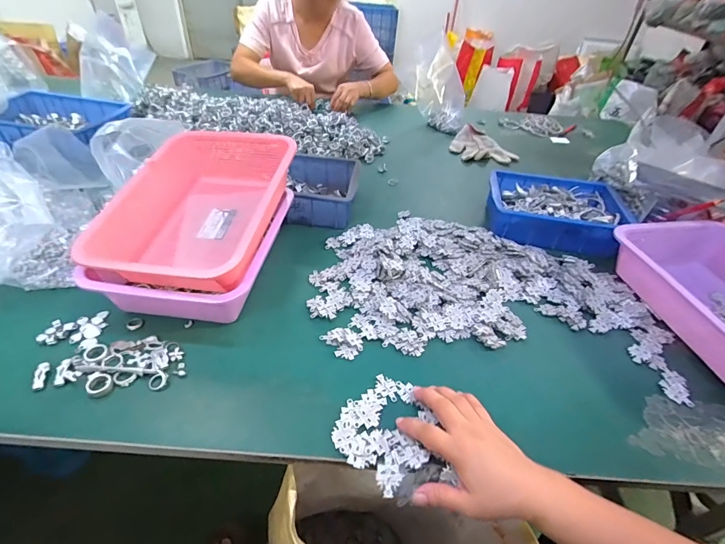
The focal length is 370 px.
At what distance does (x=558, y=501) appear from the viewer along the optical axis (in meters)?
0.33

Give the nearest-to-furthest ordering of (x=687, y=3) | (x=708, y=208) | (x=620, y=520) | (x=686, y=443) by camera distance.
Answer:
(x=620, y=520), (x=686, y=443), (x=708, y=208), (x=687, y=3)

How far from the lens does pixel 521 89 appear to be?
97.95 inches

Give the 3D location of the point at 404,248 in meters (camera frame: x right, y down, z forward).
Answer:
(0.072, -0.041, 0.648)

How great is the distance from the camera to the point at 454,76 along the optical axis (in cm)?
106.3

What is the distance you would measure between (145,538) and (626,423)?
3.789 feet

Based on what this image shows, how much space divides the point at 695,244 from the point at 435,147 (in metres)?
0.60

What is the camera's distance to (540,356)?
51.2 centimetres

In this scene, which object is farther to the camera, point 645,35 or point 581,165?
point 645,35

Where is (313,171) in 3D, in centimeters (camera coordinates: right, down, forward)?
(-10.8, -22.0, 79.8)

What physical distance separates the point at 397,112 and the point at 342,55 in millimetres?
289

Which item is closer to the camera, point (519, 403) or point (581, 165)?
point (519, 403)

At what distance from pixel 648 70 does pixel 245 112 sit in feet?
7.79

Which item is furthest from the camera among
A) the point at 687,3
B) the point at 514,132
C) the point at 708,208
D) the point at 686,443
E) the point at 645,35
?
the point at 645,35

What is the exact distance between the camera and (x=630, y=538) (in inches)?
12.25

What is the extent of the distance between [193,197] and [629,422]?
27.51 inches

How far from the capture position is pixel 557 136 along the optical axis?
1103 millimetres

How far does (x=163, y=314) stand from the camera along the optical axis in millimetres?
510

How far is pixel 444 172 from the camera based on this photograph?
92.7 cm

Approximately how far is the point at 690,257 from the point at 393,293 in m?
0.55

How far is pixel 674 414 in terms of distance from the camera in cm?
46.0

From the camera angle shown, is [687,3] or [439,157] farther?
[687,3]

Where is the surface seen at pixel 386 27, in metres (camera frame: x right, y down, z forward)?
(0.149, -1.554, 2.321)
